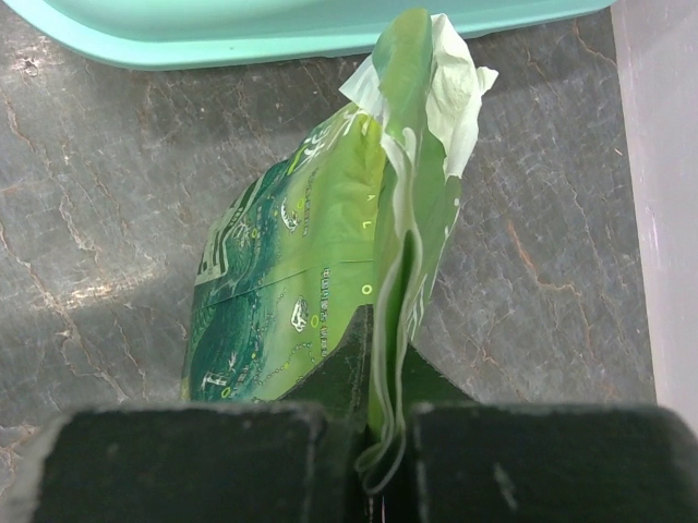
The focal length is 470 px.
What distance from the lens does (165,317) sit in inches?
14.56

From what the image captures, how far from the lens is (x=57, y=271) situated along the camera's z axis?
34.6 centimetres

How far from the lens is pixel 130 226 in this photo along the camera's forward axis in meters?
0.356

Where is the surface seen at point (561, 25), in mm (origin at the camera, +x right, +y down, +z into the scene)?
(209, -233, 446)

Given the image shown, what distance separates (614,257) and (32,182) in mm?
535

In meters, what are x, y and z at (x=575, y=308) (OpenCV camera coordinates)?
(0.243, 0.051, 0.486)

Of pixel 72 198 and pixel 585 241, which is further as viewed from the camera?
pixel 585 241

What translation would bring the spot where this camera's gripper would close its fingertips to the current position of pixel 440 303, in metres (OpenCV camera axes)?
(0.077, 0.022, 0.288)

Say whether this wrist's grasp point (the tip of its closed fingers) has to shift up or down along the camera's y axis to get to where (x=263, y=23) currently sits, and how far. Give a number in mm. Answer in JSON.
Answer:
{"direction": "up", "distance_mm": 151}

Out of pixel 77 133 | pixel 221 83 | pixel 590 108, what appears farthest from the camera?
pixel 590 108

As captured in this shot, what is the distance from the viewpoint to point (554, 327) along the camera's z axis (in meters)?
0.479

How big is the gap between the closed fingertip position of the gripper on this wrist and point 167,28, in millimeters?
205

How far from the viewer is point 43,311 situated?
0.346 metres

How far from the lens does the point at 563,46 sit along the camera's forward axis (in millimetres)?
449

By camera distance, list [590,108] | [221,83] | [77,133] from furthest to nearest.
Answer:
[590,108] → [221,83] → [77,133]

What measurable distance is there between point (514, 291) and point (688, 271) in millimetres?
197

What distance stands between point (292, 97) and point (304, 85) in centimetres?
1.4

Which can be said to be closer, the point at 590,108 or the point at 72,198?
the point at 72,198

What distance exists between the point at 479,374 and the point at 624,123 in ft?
1.014

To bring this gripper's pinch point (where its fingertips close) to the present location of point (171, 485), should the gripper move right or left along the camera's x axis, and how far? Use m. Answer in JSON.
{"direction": "left", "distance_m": 0.021}

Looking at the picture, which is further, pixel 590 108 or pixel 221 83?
pixel 590 108

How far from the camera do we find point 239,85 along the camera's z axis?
36.8 centimetres

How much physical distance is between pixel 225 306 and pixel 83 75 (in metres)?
0.208

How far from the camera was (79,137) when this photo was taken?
13.45 inches

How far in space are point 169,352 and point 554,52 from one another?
0.445m

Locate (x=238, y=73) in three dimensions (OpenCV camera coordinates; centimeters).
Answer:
(-8.4, -14.4, 36.7)

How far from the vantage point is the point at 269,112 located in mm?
377
